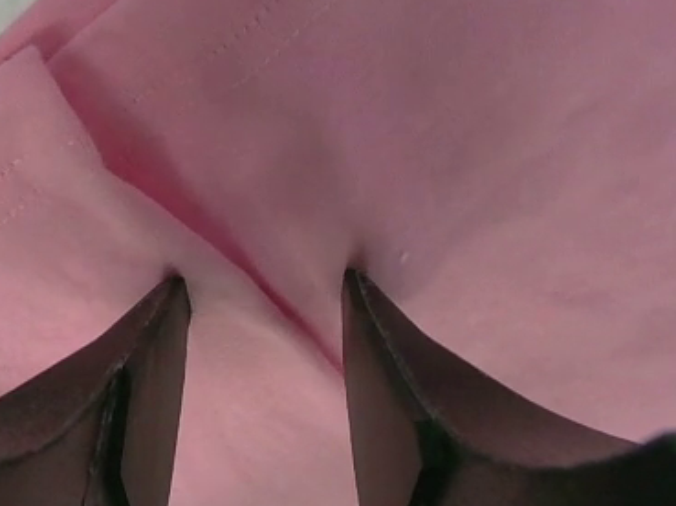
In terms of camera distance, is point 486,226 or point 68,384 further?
point 486,226

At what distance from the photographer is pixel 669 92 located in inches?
5.26

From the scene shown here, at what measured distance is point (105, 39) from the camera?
0.115 meters

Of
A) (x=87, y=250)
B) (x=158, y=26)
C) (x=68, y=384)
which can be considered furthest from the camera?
(x=87, y=250)

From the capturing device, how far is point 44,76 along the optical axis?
116 millimetres

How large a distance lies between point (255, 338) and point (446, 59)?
0.071 metres

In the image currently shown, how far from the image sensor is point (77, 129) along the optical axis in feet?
0.399

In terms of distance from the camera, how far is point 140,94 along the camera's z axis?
121 mm

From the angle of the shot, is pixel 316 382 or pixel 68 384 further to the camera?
pixel 316 382

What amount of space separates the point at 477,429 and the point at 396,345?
0.031 metres

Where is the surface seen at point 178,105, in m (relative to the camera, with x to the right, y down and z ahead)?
(-0.028, -0.026, 0.124)

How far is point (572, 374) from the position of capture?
176 mm

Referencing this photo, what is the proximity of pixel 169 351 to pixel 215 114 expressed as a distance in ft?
0.138

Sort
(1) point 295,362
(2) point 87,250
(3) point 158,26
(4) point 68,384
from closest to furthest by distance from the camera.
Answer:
1. (4) point 68,384
2. (3) point 158,26
3. (2) point 87,250
4. (1) point 295,362

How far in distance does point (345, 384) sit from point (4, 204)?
0.082m

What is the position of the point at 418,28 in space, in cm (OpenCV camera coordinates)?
(1.3, -3.8, 12.1)

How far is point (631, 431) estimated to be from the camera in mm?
190

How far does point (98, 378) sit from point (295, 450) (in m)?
0.098

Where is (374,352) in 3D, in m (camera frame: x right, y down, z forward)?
(0.005, 0.015, 0.110)

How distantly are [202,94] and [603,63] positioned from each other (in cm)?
7.1

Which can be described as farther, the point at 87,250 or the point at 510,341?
the point at 510,341

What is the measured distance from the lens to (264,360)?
162mm

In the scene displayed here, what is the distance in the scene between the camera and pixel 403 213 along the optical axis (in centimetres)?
14.3
